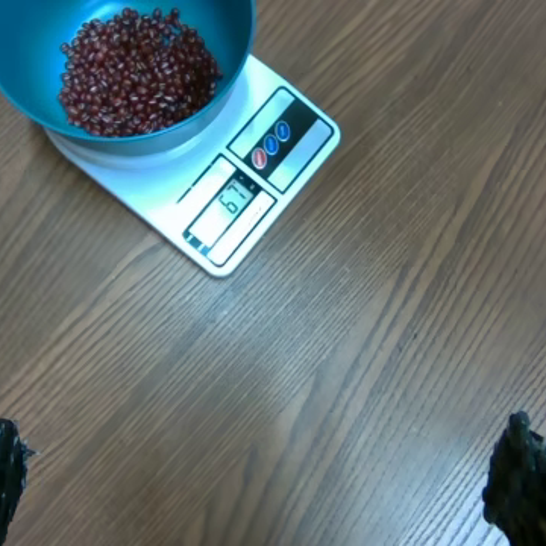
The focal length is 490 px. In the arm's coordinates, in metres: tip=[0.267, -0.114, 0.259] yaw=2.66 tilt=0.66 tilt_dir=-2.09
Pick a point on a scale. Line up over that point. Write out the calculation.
Scale: at (247, 169)
Where the gripper would land: (249, 394)
Error right in the picture ~ -0.004 m
Error up in the picture ~ 0.165 m
Picture right, in the arm's axes = (cos(yaw), sin(yaw)) = (cos(2.66), sin(2.66)) = (-0.886, 0.463)
Picture up, in the arm's axes = (-sin(yaw), cos(yaw)) = (-0.463, -0.886)
Move = error right * picture right + error up * picture up = -0.004 * (-0.886, 0.463) + 0.165 * (-0.463, -0.886) = (-0.073, -0.148) m
New position = tip + move = (0.267, -0.114) + (-0.073, -0.148) = (0.194, -0.262) m
Length of the move = sqrt((-0.073)**2 + (-0.148)**2) = 0.165 m
Lined up before the move (within 0.02 m)? 0.165 >= 0.02, so no
